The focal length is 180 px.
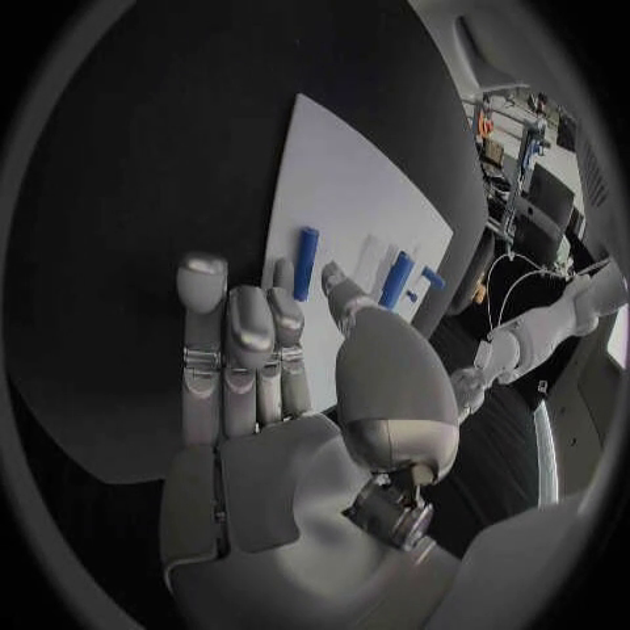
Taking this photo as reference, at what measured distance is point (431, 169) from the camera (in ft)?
0.576

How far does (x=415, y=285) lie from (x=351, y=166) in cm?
24.2

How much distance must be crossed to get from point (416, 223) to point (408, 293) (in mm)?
101

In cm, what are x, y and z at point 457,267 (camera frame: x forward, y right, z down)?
(43.9, 47.3, -12.1)

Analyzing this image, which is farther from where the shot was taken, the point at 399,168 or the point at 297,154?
the point at 399,168

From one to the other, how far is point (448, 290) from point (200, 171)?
2.253 feet

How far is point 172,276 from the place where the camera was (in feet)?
0.347

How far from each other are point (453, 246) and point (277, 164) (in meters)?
0.448

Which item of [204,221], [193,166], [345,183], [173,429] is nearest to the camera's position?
[193,166]

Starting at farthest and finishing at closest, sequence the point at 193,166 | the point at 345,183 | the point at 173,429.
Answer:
the point at 173,429 → the point at 345,183 → the point at 193,166

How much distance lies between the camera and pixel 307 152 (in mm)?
105

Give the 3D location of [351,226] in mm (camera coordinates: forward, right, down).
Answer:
(158, 40, -67)

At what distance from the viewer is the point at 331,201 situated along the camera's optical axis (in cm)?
13.4

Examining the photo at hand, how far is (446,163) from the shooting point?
0.604 ft

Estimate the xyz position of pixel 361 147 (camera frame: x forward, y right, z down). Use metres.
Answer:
(0.120, 0.044, -0.113)

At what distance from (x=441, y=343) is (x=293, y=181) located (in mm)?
2308

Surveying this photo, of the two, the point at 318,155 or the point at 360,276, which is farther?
the point at 360,276

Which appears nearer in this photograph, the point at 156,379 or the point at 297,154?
the point at 297,154

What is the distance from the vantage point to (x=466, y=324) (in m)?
2.136

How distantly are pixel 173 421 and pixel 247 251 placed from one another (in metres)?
0.200

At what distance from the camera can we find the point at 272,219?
119 millimetres

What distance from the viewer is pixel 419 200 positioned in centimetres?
18.6

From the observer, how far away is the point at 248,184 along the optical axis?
0.336 feet
